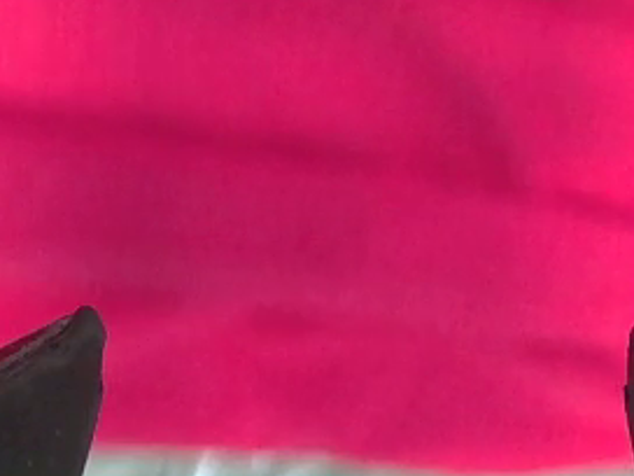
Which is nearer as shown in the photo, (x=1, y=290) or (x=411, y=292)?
(x=1, y=290)

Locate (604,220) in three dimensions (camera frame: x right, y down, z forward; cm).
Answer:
(7.4, -0.4, 22.9)

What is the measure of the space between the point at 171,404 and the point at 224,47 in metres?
0.085

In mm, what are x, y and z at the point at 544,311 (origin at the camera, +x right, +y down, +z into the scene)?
(59, 19, 231)

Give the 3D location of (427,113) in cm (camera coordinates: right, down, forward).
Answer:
(2.6, -2.9, 21.1)

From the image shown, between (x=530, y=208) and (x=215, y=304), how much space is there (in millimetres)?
80

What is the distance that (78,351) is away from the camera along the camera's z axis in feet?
0.466

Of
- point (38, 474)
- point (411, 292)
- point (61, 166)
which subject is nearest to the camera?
point (38, 474)

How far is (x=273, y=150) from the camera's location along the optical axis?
204 mm

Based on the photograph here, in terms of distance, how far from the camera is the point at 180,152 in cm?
19.9

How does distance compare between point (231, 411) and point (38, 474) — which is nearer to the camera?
point (38, 474)

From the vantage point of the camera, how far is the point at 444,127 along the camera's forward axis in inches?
8.37

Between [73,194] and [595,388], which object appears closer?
[73,194]

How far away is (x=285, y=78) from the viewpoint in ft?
0.658

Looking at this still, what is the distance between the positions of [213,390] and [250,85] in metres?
0.073

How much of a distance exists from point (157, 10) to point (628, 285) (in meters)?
0.136

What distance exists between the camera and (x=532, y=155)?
0.722ft

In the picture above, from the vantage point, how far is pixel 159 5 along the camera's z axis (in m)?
0.190

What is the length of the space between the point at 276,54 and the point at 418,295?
67mm

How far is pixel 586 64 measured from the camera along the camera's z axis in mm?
216

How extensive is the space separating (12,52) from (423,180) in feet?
0.304

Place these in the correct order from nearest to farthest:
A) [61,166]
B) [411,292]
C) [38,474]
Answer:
1. [38,474]
2. [61,166]
3. [411,292]

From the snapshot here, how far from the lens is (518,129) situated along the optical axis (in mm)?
217
